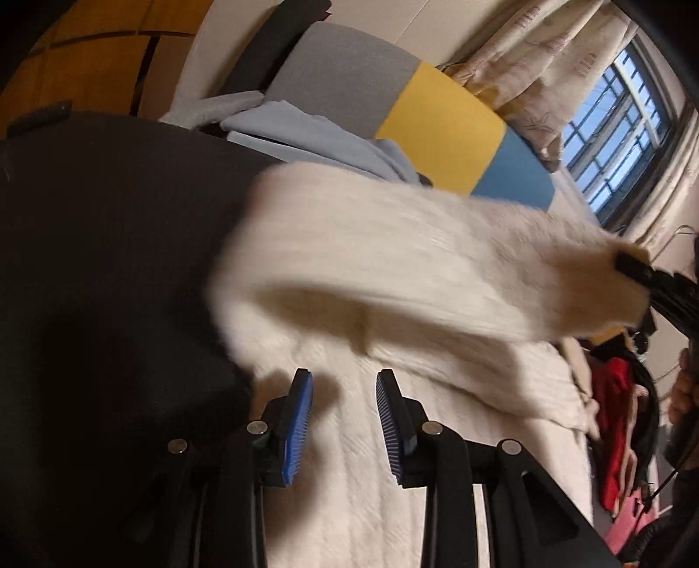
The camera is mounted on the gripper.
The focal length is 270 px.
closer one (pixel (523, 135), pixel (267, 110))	pixel (267, 110)
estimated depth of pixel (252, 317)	5 inches
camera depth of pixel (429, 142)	28 inches
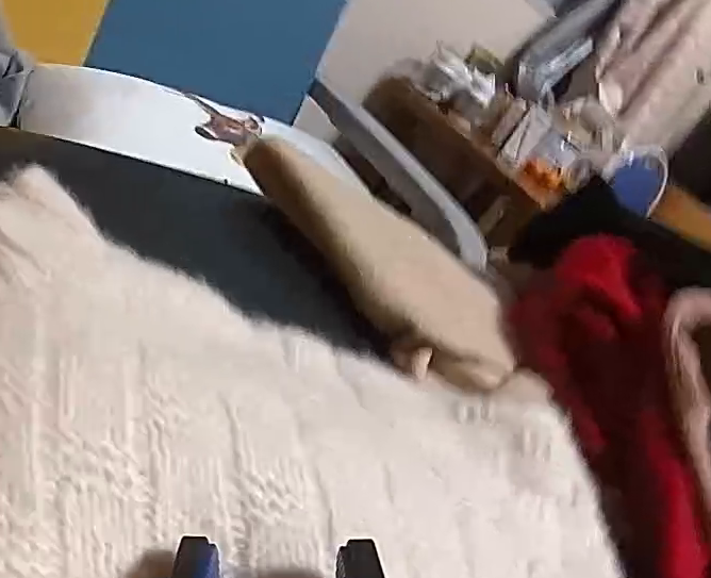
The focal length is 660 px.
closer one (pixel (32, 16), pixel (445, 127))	pixel (32, 16)
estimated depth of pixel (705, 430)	15 inches
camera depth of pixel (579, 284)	17 inches
